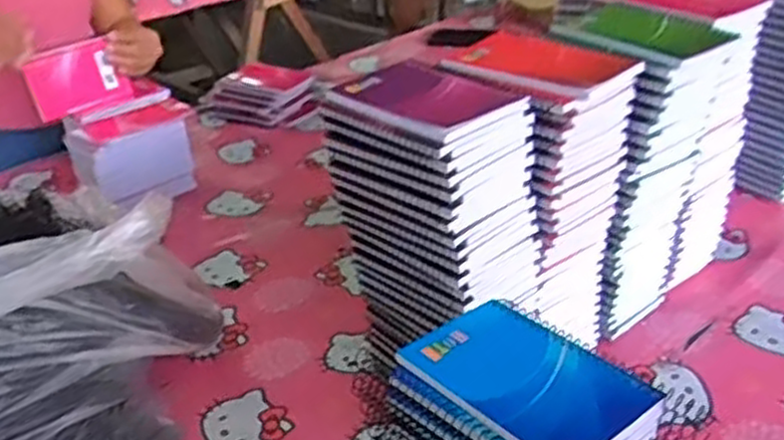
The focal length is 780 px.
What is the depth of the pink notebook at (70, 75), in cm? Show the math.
Opposite edges: (34, 108), (128, 78)
Actual span ~ 13.4 cm
Span in pixels = sqrt((128 - 34)**2 + (108 - 78)**2) = 99 px
Depth = focal length * actual span / span in pixels = 780 * 13.4 / 99 = 105.6 cm
